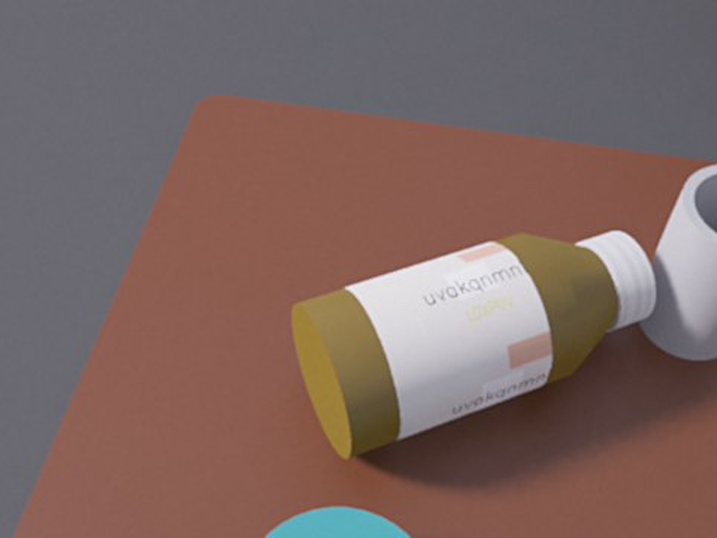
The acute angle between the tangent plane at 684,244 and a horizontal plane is 90 deg.
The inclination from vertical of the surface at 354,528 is 90 deg.
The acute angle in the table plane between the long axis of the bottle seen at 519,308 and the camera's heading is 65 deg.
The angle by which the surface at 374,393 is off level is 50 deg.
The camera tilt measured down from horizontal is 51 deg.
